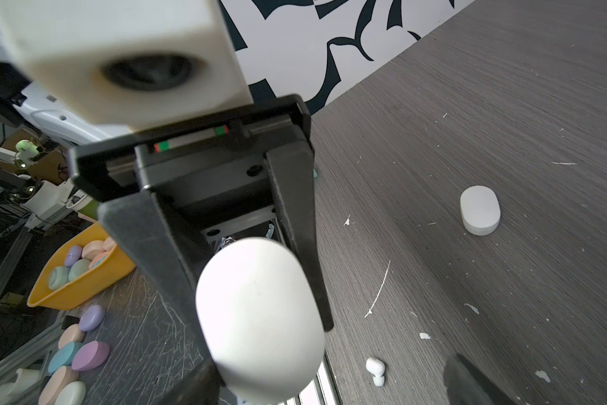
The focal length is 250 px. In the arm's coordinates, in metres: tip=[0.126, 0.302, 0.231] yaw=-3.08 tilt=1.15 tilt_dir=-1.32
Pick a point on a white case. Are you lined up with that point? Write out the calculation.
White case: at (259, 319)
Where the gripper would land if lowered vertically: (417, 401)
Gap right in the picture ≈ -0.018 m
Gap up in the picture ≈ 0.013 m
Picture right, in the arm's axes = (cos(yaw), sin(yaw)) = (cos(-3.08), sin(-3.08)) = (-0.998, -0.062)
Picture up, in the arm's axes = (-sin(yaw), cos(yaw)) = (0.062, -0.998)
Move = gap right × picture right + gap up × picture up = -0.018 × (-0.998, -0.062) + 0.013 × (0.062, -0.998) = (0.019, -0.012) m
Goal = tip + move = (0.126, 0.302) + (0.019, -0.012) = (0.145, 0.290) m
Distance to move = √(0.019² + (-0.012)²) = 0.022 m
Lined up (within 0.02 m)? 0.022 ≥ 0.02, so no
